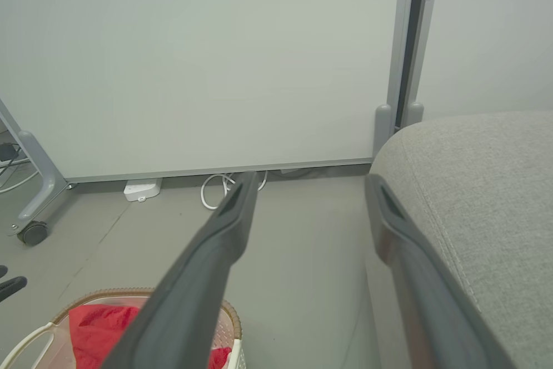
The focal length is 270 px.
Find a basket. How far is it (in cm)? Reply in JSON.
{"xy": [121, 295], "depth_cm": 40.2}
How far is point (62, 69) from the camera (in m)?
0.598
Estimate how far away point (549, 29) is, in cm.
57.0
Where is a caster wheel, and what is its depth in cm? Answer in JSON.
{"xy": [35, 233], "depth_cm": 67.8}
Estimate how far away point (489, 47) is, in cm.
59.8
